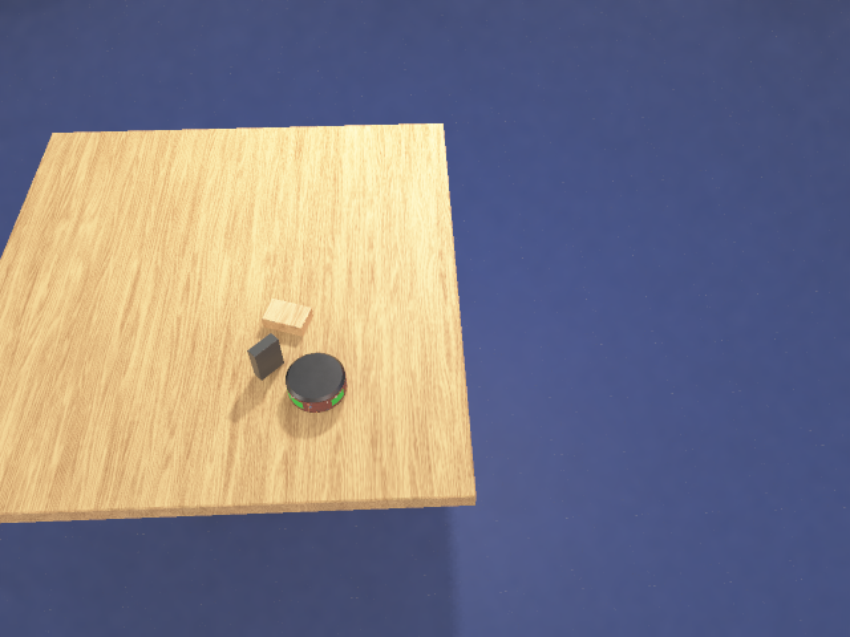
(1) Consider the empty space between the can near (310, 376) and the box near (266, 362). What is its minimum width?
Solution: 1.1 in
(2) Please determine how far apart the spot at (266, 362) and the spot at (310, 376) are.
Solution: 2.8 in
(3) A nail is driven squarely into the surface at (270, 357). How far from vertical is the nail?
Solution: 90°
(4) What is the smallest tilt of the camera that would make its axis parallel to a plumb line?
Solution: 38°
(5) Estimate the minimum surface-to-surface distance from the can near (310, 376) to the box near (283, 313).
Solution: 2.2 in
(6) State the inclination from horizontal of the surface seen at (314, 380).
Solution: 0°
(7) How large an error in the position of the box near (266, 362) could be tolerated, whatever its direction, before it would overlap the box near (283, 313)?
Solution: 1.8 in
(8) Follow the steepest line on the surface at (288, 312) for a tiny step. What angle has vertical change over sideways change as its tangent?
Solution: 0°
